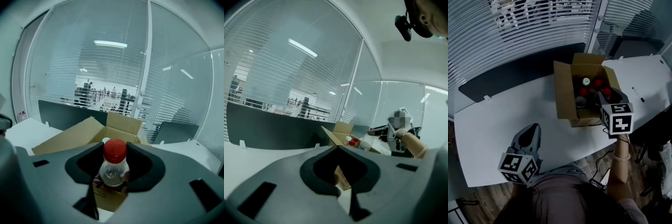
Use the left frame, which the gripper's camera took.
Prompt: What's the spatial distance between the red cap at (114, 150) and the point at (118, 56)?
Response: 52.3 cm

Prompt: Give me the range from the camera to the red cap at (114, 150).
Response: 9.0 cm

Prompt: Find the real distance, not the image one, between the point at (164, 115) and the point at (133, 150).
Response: 57.8 cm

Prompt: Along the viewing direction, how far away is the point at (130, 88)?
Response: 44.5 cm

